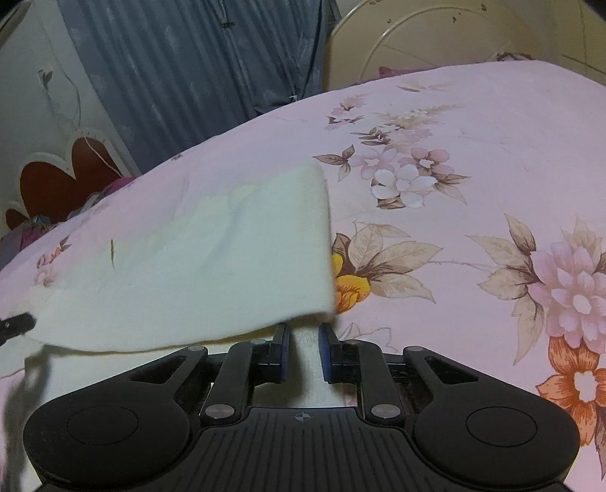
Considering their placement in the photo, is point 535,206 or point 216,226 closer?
point 535,206

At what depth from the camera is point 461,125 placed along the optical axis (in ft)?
0.845

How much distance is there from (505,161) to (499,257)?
120 mm

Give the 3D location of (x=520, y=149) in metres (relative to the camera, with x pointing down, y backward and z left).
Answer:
(-0.110, -0.202, -0.221)

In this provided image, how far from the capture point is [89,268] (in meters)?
0.305

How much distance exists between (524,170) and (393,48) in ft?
4.700

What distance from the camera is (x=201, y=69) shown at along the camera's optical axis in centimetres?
110.7

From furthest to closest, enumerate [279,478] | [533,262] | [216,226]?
[216,226], [533,262], [279,478]

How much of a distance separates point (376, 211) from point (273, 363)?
16.0 cm

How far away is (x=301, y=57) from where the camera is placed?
3.703 ft

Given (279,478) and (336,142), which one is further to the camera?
(336,142)

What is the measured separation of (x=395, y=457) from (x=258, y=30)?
1521 millimetres

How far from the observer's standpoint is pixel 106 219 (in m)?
0.387

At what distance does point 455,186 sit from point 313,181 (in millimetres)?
126

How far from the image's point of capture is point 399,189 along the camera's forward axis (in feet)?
0.735

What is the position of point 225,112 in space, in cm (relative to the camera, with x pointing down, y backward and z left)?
(-76.1, -128.5, 38.4)

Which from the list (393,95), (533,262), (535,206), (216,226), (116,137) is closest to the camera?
(533,262)

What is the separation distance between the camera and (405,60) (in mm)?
1171

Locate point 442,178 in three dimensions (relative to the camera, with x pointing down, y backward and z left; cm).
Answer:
(-7.1, -21.6, -12.4)

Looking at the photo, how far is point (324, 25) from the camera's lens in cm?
101.7

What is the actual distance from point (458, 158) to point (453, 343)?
18.4 cm

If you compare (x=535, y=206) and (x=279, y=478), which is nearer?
(x=279, y=478)

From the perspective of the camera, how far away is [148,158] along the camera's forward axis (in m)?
1.364
